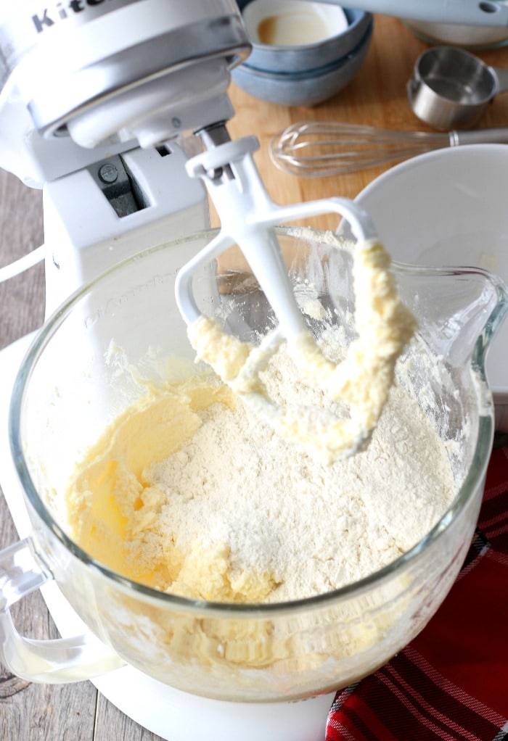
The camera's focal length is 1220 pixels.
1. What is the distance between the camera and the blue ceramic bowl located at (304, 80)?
roughly 1163mm
